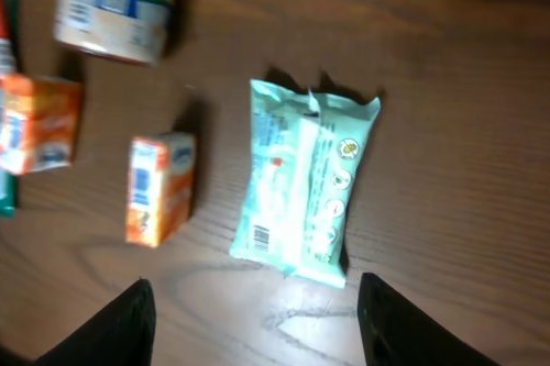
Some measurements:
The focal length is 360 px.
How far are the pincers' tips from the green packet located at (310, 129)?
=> 14.3 cm
